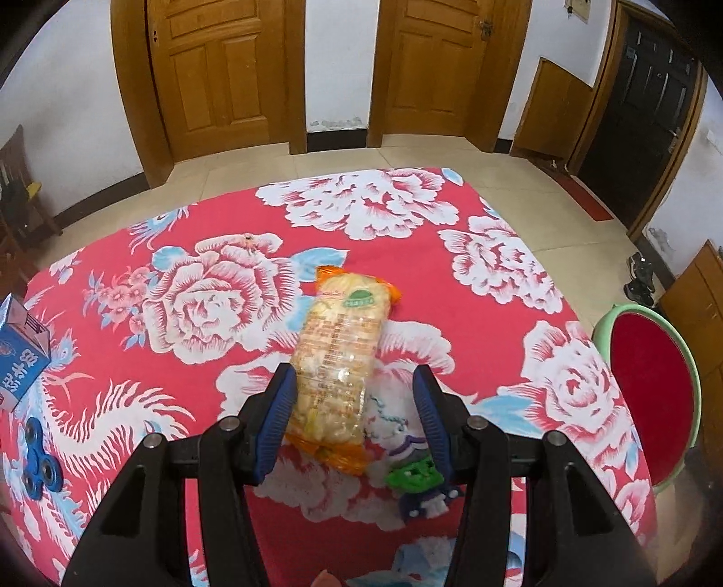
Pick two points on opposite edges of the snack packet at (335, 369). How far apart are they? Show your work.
Physical span ≈ 3.9 cm
Endpoints: (290, 361), (370, 376)
Span in the image = √((370 - 290)² + (376 - 361)²) = 81 px
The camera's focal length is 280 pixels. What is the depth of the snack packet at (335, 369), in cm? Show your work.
Distance from the camera = focal length × physical span / span in the image = 280 × 3.9 / 81 = 13.5 cm
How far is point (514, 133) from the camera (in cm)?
157.5
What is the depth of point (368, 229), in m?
0.212
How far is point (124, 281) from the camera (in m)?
0.170
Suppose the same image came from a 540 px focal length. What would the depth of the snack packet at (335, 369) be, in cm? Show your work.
Distance from the camera = focal length × physical span / span in the image = 540 × 3.9 / 81 = 26.0 cm
